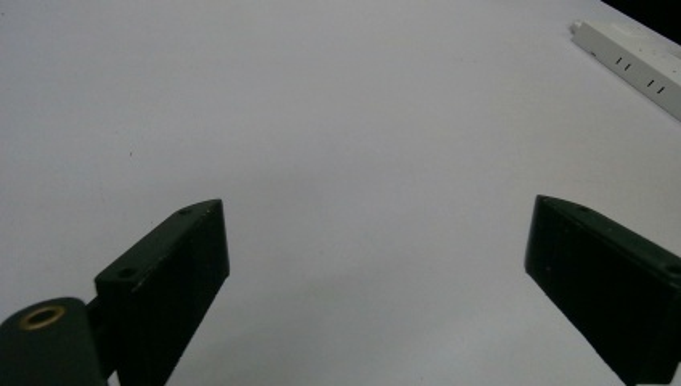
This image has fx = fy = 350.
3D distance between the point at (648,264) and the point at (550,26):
0.50 m
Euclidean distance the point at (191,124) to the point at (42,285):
0.11 m
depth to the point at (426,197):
0.20 m
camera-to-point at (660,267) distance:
0.06 m
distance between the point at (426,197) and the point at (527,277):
0.07 m
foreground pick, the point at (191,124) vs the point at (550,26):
the point at (191,124)
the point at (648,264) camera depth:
0.06 m
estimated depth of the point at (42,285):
0.13 m
